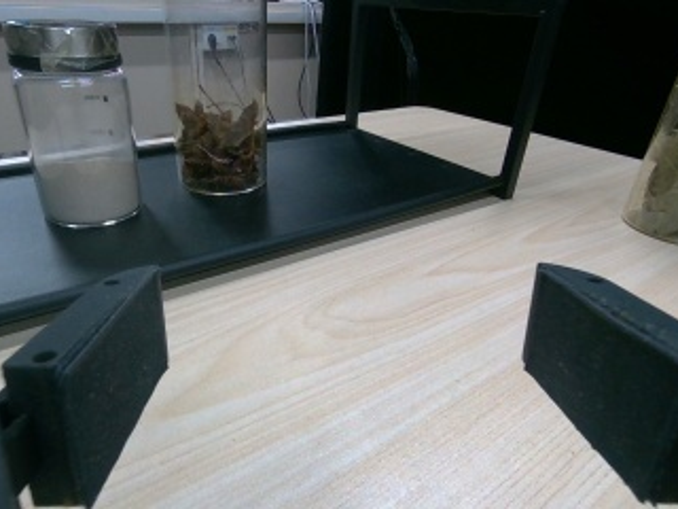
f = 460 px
How far back from the lens is point [73, 39]? Report lengths in cm. No need to be exact. Tell me briefly.
Around 21cm.

How far from the camera would you say point [496, 331] is? Report lengths in cm. No need to be exact. Tell me briefly.
Approximately 22cm.

Point [496, 331] to point [73, 39], how far? Report lengths in cm. No need to be exact. Tell me briefly.
About 25cm, straight-line.

Which is closer to the camera if you compare point [259, 389] and point [571, 130]? Tell me briefly.
It looks like point [259, 389] is nearer.

Estimate the real-world distance between point [126, 457] and point [259, 389]. Report lengths in cm. No need to be exact. Tell me briefly.
Around 5cm, point to point.

